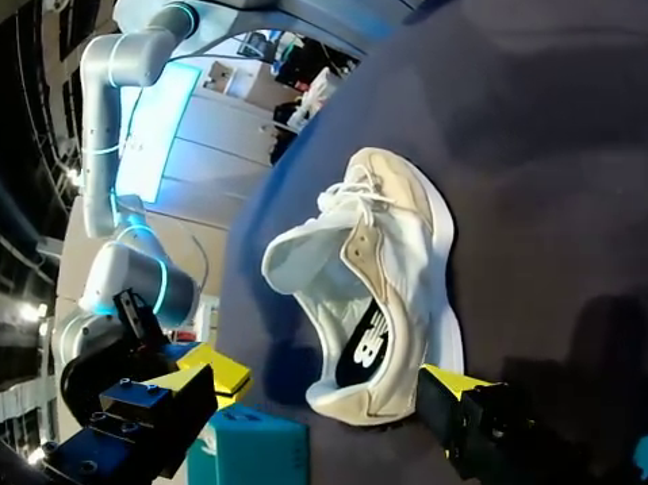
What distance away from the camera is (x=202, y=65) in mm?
2586

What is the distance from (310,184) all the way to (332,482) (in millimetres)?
511

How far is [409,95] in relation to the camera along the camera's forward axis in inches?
13.82

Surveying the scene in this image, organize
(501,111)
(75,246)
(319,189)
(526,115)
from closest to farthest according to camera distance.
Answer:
1. (526,115)
2. (501,111)
3. (319,189)
4. (75,246)

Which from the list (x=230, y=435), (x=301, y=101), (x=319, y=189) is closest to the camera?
(x=230, y=435)

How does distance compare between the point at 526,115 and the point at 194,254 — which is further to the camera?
the point at 194,254

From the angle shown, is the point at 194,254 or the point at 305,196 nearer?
the point at 305,196

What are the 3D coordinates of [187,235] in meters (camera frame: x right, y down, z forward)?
(-1.085, -0.066, 2.099)

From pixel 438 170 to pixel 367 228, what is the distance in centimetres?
13.4

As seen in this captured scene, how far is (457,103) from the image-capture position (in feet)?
0.90

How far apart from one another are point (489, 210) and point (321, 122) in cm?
45.4

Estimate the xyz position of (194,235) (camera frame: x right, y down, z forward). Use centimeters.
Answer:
(-103.6, -6.5, 212.6)

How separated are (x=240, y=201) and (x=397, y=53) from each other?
217.1 cm

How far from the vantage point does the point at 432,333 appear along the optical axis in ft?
0.66

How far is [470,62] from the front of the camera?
0.26 meters

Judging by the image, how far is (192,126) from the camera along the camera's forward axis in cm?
234.9

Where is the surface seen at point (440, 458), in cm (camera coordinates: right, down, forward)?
(10.6, 18.9, 18.5)

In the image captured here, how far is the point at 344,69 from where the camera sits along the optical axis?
2321 mm

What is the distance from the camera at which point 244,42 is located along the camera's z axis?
222.1cm

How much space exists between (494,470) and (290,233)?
17.9 cm

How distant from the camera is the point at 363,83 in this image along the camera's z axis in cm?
46.9

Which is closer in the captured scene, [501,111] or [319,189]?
[501,111]

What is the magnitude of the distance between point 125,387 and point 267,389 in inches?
20.15
